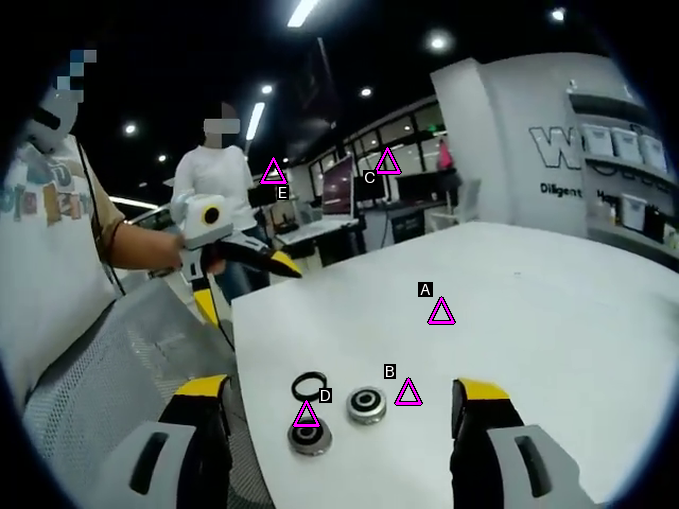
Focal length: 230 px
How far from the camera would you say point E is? about 155.0 inches
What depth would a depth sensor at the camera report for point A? about 14.1 inches
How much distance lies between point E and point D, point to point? about 176.1 inches
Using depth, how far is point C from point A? about 143.3 inches
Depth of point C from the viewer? about 133.9 inches
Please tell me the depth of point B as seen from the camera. about 8.6 inches
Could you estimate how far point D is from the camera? about 8.4 inches
